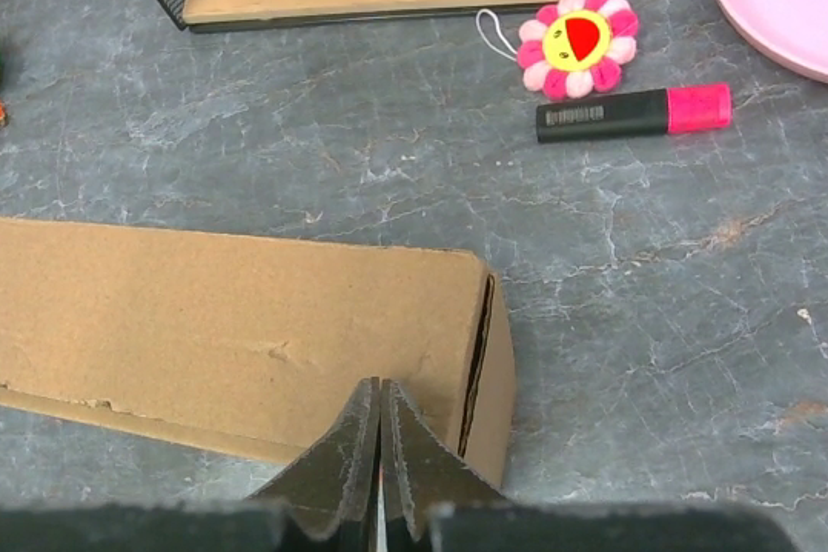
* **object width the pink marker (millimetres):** 24
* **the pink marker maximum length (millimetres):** 105
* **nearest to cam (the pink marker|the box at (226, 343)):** box
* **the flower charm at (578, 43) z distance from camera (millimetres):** 358
